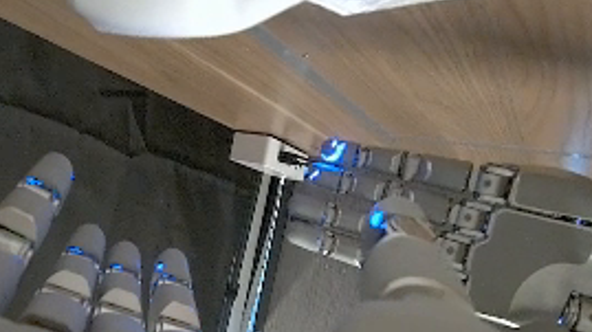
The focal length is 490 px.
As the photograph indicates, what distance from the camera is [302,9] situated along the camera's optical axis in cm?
32.0

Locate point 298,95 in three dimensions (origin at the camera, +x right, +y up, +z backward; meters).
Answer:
(-0.002, 0.063, -0.511)

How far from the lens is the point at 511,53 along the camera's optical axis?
12.91 inches

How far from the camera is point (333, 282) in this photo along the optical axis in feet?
5.689

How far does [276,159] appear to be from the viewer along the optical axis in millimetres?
755

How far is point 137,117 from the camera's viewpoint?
68.6 centimetres

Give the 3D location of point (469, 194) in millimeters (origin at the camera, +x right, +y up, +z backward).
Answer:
(114, -21, -357)

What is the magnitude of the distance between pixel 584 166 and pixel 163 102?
521 mm

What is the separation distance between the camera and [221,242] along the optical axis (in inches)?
36.62

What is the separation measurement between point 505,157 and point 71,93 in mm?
512

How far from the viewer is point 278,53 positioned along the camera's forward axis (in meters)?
0.402

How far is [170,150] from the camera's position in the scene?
0.754 m

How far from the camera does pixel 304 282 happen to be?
1777mm

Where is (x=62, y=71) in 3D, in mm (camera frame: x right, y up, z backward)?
(-288, 107, -576)
